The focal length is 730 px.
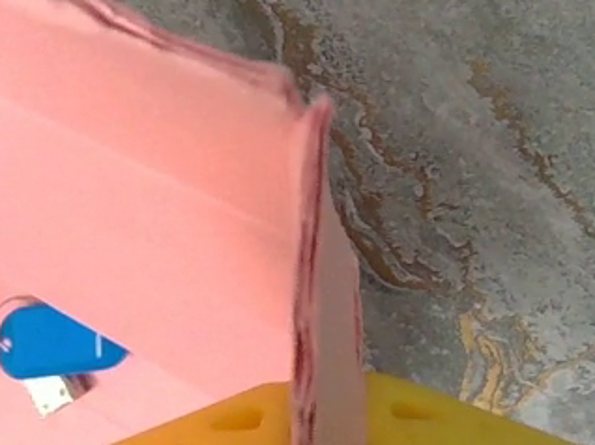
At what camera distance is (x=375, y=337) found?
0.661ft

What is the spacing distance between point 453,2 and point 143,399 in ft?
0.483

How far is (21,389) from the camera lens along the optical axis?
24.8 centimetres

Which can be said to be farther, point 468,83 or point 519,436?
point 468,83

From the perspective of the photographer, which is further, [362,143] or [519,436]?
[362,143]

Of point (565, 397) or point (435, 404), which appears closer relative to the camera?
point (435, 404)

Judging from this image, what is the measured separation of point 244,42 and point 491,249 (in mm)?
88

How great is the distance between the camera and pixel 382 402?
0.278 ft

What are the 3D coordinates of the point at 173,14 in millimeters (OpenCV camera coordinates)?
(-36, -61, 209)

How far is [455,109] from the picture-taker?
0.183 meters

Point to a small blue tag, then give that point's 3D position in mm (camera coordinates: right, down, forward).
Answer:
(53, 343), at (-74, 36, 230)

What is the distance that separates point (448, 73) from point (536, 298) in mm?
61

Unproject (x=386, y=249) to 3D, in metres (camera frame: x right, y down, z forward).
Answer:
(0.024, 0.007, 0.197)

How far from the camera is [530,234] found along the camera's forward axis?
0.598 ft

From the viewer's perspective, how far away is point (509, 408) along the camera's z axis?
19.2 centimetres

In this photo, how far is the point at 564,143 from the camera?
17.5 centimetres

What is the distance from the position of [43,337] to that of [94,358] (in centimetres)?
1.8

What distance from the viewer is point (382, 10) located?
186 mm
